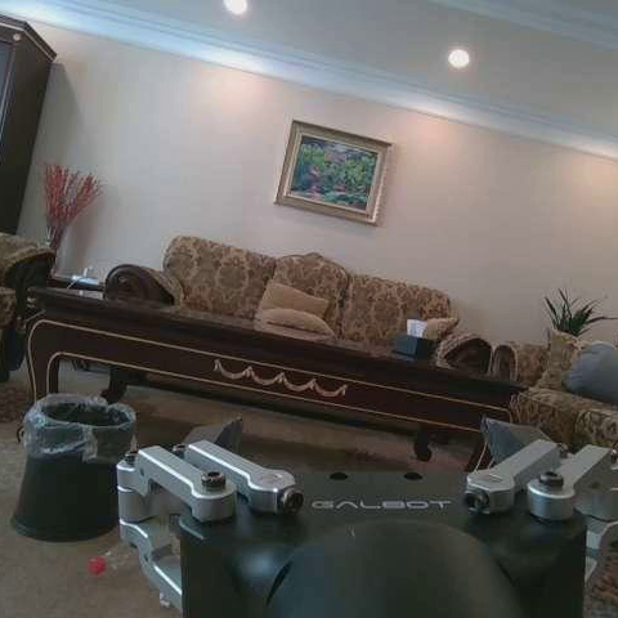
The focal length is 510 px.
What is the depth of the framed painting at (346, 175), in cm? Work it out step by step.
True size: about 77.7 cm
Opposite edges: (285, 162), (383, 183)
Apparent size = sqrt((383 - 285)^2 + (183 - 162)^2) = 100 px
Depth = focal length * true size / apparent size = 510 * 77.7 / 100 = 396.3 cm
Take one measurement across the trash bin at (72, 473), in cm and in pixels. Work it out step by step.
True size: about 35.1 cm
Opposite edges: (65, 540), (82, 397)
Apparent size = sqrt((82 - 65)^2 + (540 - 397)^2) = 144 px
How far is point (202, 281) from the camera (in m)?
3.495
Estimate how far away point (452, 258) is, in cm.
400.2
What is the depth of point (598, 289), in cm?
410.7
